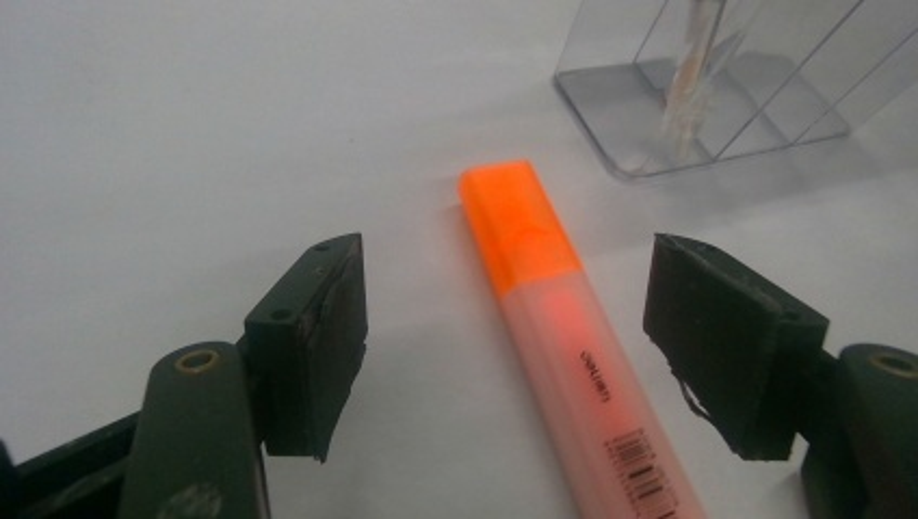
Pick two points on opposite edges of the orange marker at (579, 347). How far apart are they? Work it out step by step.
Physical size ≈ 2.4 cm
Opposite edges: (526, 373), (612, 332)
Size in pixels = √((612 − 526)² + (373 − 332)²) = 95 px
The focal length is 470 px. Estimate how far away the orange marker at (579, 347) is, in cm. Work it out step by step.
Depth = focal length × physical size / size in pixels = 470 × 2.4 / 95 = 11.9 cm
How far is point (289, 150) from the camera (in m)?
0.152
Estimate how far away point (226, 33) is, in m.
0.177
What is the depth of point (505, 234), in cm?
13.0
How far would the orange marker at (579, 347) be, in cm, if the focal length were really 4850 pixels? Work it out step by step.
Depth = focal length × physical size / size in pixels = 4850 × 2.4 / 95 = 122.5 cm
